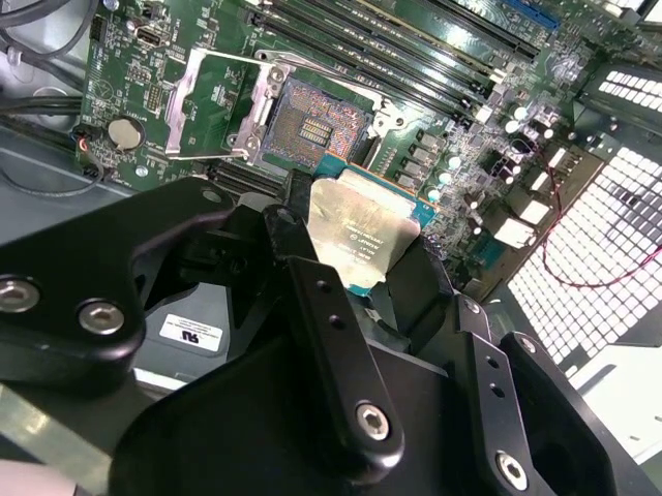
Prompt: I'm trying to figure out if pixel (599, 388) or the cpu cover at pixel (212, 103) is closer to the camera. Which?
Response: pixel (599, 388)

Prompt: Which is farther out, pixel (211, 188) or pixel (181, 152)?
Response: pixel (181, 152)

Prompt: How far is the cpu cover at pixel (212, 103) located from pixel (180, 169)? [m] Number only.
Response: 0.053

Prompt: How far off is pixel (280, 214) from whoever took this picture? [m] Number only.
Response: 0.115

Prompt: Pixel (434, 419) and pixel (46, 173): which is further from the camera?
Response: pixel (46, 173)

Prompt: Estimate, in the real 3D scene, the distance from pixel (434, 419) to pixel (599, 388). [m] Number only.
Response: 0.172

